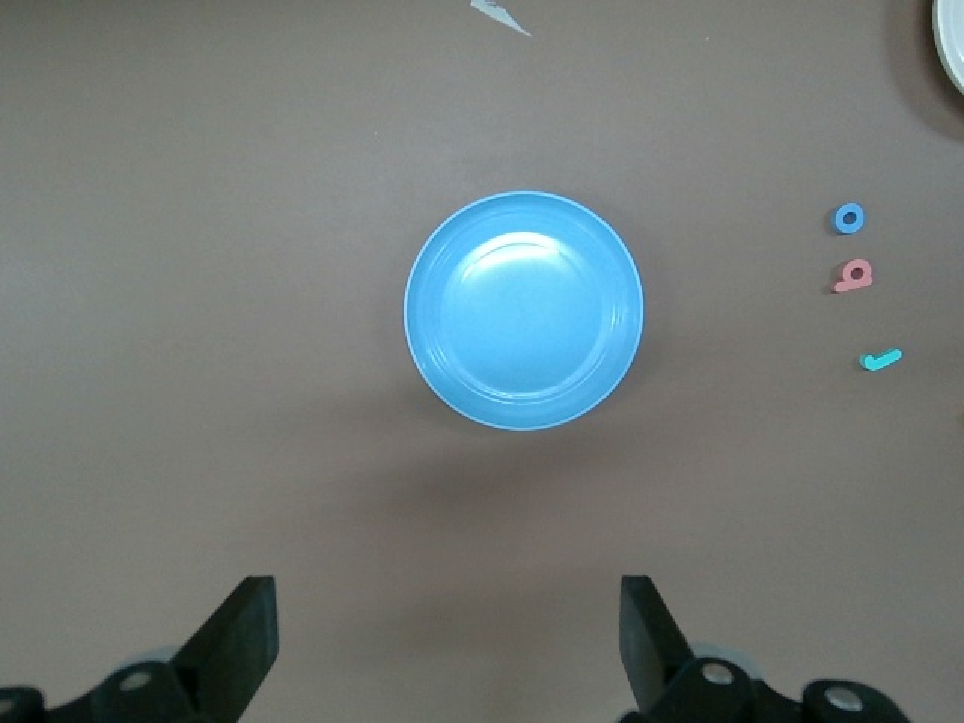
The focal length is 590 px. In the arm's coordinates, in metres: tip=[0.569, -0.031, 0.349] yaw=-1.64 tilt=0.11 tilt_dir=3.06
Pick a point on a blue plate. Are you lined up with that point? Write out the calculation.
Blue plate: pixel (523, 294)
Where the gripper would land: (475, 362)
Error right in the image ≈ 0.041 m
Error up in the image ≈ 0.057 m
Image right, in the arm's axes = (cos(yaw), sin(yaw)) = (cos(-1.64), sin(-1.64)) = (-0.069, -0.998)
Image up, in the arm's axes = (-sin(yaw), cos(yaw)) = (0.998, -0.069)
Move = error right · image right + error up · image up = 0.041 · (-0.069, -0.998) + 0.057 · (0.998, -0.069) = (0.054, -0.045) m
New position = tip + move = (0.569, -0.031) + (0.054, -0.045) = (0.623, -0.076) m
Length of the move = √(0.054² + (-0.045)²) = 0.070 m
Lined up (within 0.02 m)? 0.070 ≥ 0.02, so no
